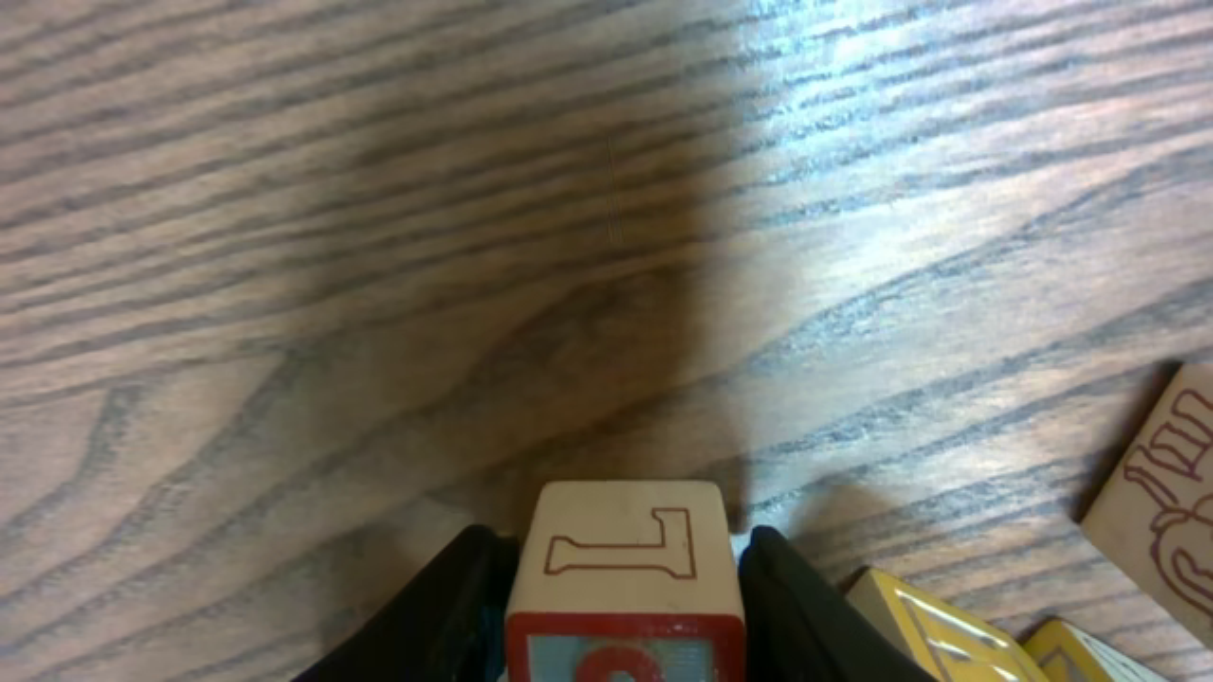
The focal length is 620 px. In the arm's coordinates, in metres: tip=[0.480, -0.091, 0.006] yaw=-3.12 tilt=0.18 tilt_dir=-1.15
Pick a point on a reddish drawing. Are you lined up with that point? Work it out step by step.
Reddish drawing: pixel (668, 556)
Where the gripper would land: (602, 559)
Offset right in the picture ≈ 0.010 m
Offset up in the picture ≈ 0.010 m
Picture right, in the arm's axes = (cos(yaw), sin(yaw)) = (cos(-3.12), sin(-3.12)) = (-1.000, -0.022)
Picture up, in the arm's axes = (-sin(yaw), cos(yaw)) = (0.022, -1.000)
Move = offset right × picture right + offset up × picture up = 0.010 × (-1.000, -0.022) + 0.010 × (0.022, -1.000) = (-0.010, -0.010) m
Goal = tip + move = (0.480, -0.091) + (-0.010, -0.010) = (0.470, -0.101) m
Distance to move = √((-0.010)² + (-0.010)²) = 0.014 m
Lined up (within 0.02 m)? 0.014 < 0.02, so yes
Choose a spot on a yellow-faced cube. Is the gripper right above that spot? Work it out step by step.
Yellow-faced cube: pixel (961, 650)
Where the gripper would land: (602, 559)
Offset right in the picture ≈ 0.057 m
Offset up in the picture ≈ -0.013 m
Picture right, in the arm's axes = (cos(yaw), sin(yaw)) = (cos(-3.12), sin(-3.12)) = (-1.000, -0.022)
Picture up, in the arm's axes = (-sin(yaw), cos(yaw)) = (0.022, -1.000)
Move = offset right × picture right + offset up × picture up = 0.057 × (-1.000, -0.022) + (-0.013) × (0.022, -1.000) = (-0.057, 0.012) m
Goal = tip + move = (0.480, -0.091) + (-0.057, 0.012) = (0.423, -0.079) m
Distance to move = √((-0.057)² + 0.012²) = 0.058 m
Lined up (within 0.02 m)? 0.058 ≥ 0.02, so no
